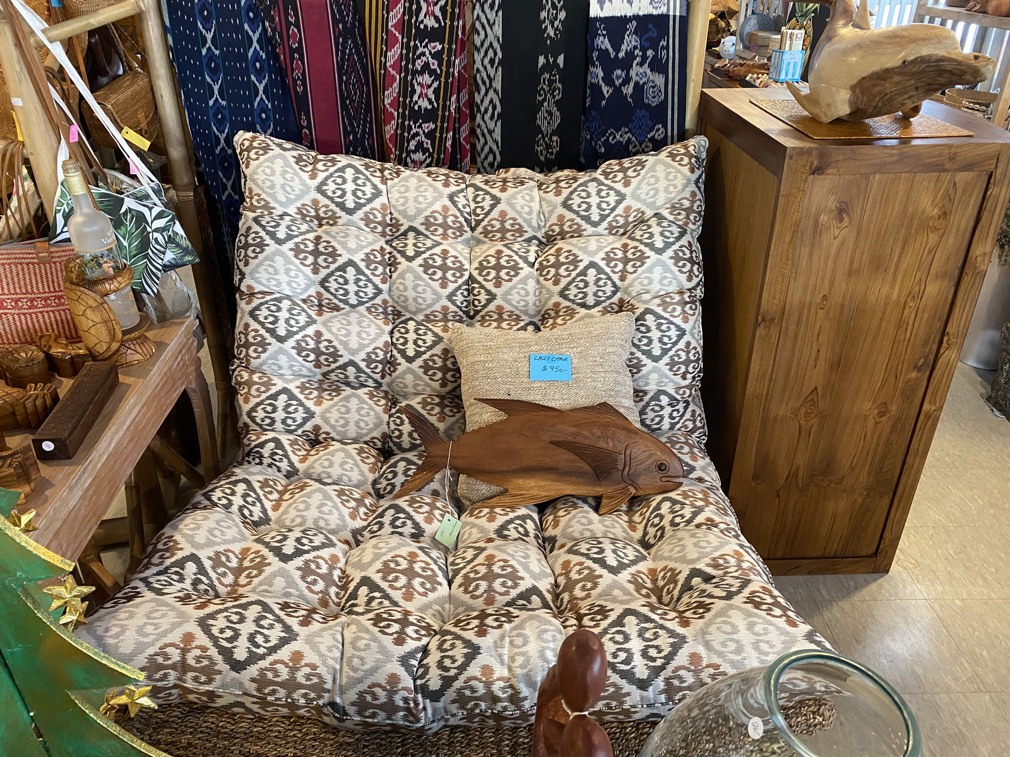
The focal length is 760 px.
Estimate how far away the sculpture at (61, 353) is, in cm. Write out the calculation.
Edges: (50, 333), (70, 377)
Real size ~ 8.9 cm
Size in the image = sqrt((70 - 50)**2 + (377 - 333)**2) = 48 px
Distance from the camera = focal length * real size / size in the image = 760 * 8.9 / 48 = 140.9 cm
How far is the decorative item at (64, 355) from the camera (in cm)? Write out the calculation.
Edges: (37, 338), (91, 359)
Real size ~ 10.6 cm
Size in the image = sqrt((91 - 37)**2 + (359 - 338)**2) = 58 px
Distance from the camera = focal length * real size / size in the image = 760 * 10.6 / 58 = 138.9 cm
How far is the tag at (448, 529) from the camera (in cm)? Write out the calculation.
Edges: (456, 517), (443, 545)
Real size ~ 6.9 cm
Size in the image = sqrt((456 - 443)**2 + (545 - 517)**2) = 31 px
Distance from the camera = focal length * real size / size in the image = 760 * 6.9 / 31 = 169.2 cm
